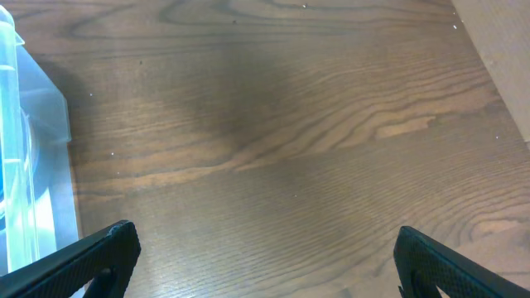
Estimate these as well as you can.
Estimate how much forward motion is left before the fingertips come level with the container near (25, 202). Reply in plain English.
Measured along the approach axis, the fingertips are short of the container near (25, 202) by 88 millimetres.
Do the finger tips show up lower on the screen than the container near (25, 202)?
Yep.
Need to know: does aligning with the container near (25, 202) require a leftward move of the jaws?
Yep.
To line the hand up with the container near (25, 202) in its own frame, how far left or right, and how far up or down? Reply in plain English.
In the gripper's frame, pointing the fingers straight at the container near (25, 202) calls for a shift of 175 millimetres left and 47 millimetres down.
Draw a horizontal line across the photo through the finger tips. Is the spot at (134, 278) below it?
Yep.
